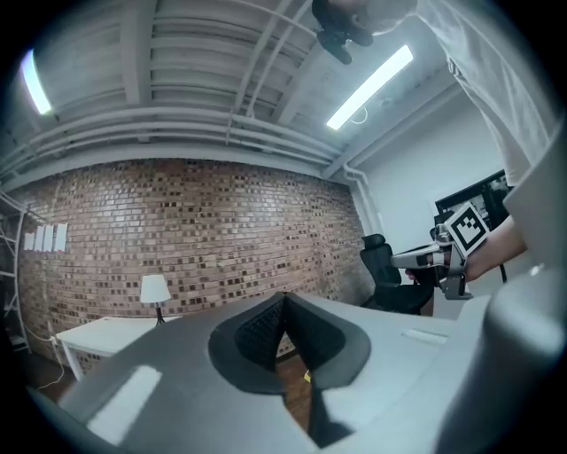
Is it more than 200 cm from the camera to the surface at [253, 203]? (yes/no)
no
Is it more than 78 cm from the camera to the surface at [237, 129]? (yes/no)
yes
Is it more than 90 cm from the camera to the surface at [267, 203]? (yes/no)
yes
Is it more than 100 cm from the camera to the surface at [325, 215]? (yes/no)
yes
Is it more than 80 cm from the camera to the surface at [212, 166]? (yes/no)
yes
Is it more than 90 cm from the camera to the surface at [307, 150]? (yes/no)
yes
